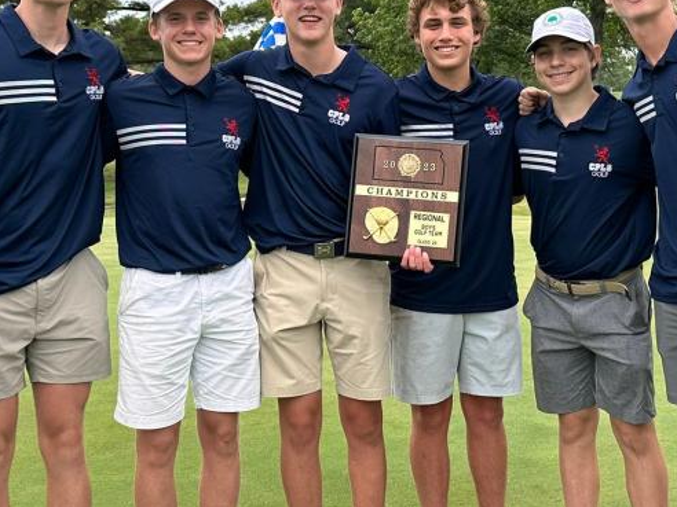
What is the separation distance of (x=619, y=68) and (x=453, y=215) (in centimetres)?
5516

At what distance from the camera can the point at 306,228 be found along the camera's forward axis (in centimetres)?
362

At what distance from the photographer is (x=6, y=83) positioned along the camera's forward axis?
3.24 metres

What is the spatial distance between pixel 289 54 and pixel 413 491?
2085 mm

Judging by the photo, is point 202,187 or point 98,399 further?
point 98,399

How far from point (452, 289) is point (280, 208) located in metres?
0.73

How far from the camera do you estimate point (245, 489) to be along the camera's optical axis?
4652 mm

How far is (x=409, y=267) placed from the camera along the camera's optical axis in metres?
3.50

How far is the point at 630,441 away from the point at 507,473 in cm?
73

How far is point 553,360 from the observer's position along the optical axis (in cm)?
377

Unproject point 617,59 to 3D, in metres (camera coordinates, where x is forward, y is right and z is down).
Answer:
(43.48, 11.95, -8.32)

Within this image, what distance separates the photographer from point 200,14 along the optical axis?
3575mm

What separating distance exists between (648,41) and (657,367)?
3.39 metres

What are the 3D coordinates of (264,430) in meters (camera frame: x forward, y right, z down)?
(5.41, -0.38, 0.92)

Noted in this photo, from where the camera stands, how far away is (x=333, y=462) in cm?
494

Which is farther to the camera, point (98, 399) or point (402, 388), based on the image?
point (98, 399)

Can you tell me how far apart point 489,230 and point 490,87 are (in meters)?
0.55

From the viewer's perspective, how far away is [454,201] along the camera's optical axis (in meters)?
3.52

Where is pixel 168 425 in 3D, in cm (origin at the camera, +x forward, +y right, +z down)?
(355, -58, 59)

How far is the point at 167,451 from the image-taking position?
3.58 meters

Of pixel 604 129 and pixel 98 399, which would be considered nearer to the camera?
pixel 604 129
